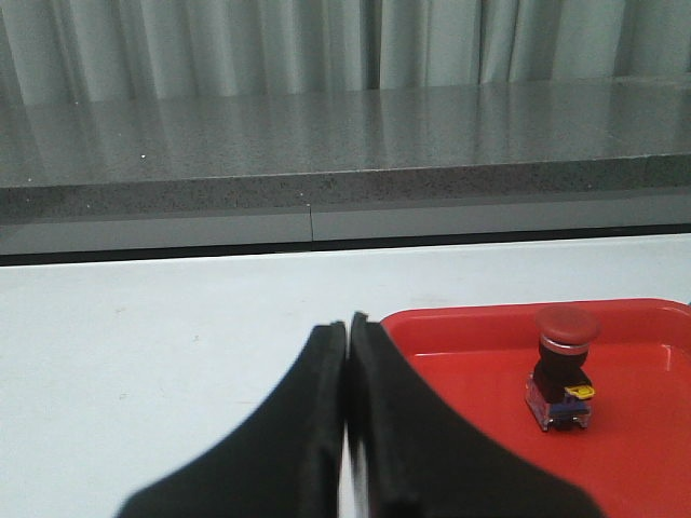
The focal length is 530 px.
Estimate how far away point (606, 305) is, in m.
0.44
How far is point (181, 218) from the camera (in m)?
0.61
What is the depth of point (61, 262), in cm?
63.2
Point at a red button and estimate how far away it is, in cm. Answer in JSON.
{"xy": [567, 324], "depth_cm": 33.5}
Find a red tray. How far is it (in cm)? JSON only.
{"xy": [473, 353], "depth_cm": 43.5}
